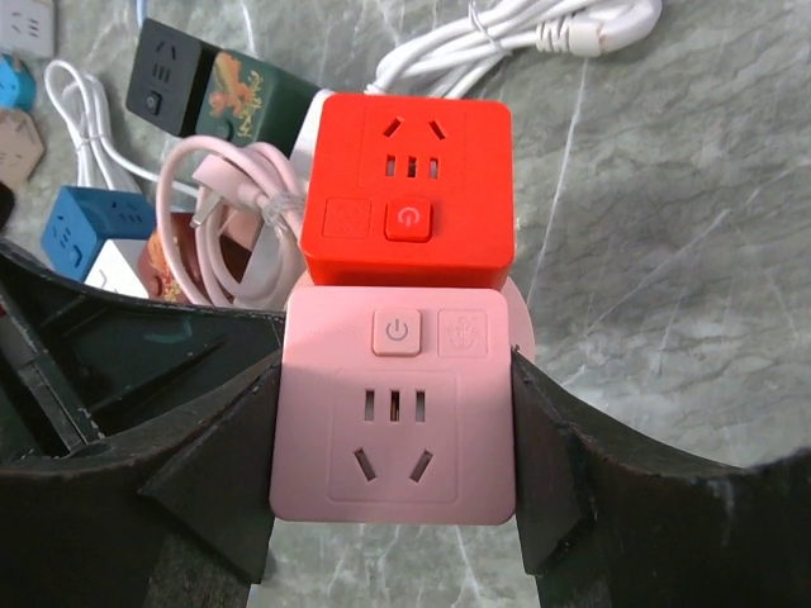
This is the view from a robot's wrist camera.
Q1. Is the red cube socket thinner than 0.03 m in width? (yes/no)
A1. no

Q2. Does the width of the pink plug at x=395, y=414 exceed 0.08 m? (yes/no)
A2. no

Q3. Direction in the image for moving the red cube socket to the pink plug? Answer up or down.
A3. down

